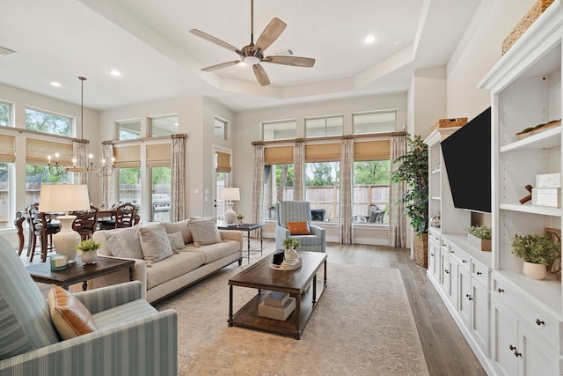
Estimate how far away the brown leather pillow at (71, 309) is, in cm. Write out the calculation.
Endpoints: (55, 285), (74, 338)
Actual size ~ 27.5 cm
Size in pixels = sqrt((74 - 55)**2 + (338 - 285)**2) = 56 px
Focal length ~ 270 px
Depth = focal length * actual size / size in pixels = 270 * 27.5 / 56 = 132.6 cm
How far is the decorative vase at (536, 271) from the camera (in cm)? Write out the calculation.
Endpoints: (522, 270), (546, 270)
Actual size ~ 15.3 cm
Size in pixels = 546 - 522 = 24 px
Depth = focal length * actual size / size in pixels = 270 * 15.3 / 24 = 172.1 cm
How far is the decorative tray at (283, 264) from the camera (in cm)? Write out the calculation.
Endpoints: (269, 266), (301, 262)
Actual size ~ 35.2 cm
Size in pixels = sqrt((301 - 269)**2 + (266 - 262)**2) = 32 px
Depth = focal length * actual size / size in pixels = 270 * 35.2 / 32 = 297.0 cm
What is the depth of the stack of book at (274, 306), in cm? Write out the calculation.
Endpoints: (257, 306), (295, 306)
Actual size ~ 37.1 cm
Size in pixels = 295 - 257 = 38 px
Depth = focal length * actual size / size in pixels = 270 * 37.1 / 38 = 263.6 cm
